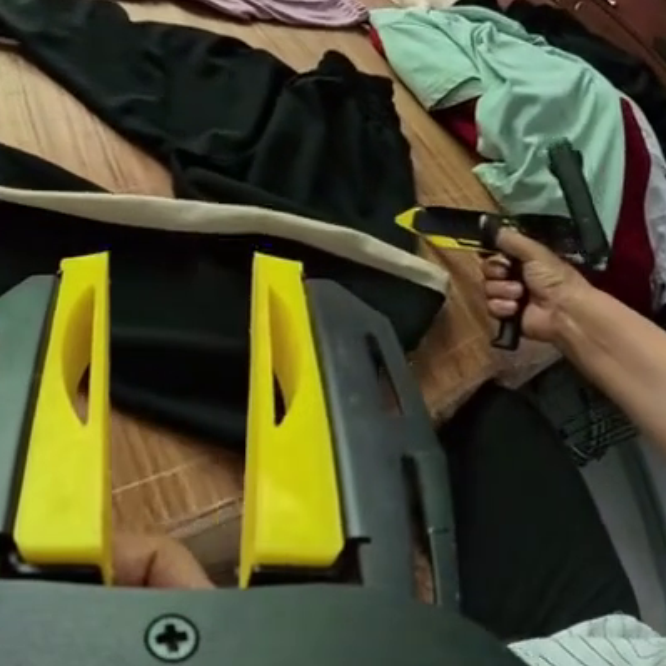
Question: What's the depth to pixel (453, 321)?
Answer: 61 centimetres from the camera.

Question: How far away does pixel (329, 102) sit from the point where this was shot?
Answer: 63 centimetres, roughly.

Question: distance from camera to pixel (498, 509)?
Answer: Somewhere near 52 centimetres.

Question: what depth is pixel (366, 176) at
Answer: 62 centimetres.

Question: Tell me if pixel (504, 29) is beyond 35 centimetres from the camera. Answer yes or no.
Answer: yes

